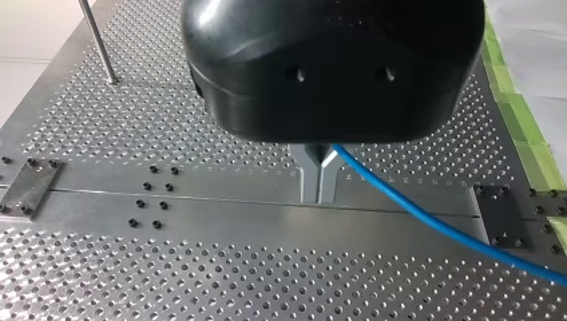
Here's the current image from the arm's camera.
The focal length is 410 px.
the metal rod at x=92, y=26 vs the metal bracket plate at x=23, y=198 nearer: The metal bracket plate
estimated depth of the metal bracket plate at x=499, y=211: 53.7 centimetres
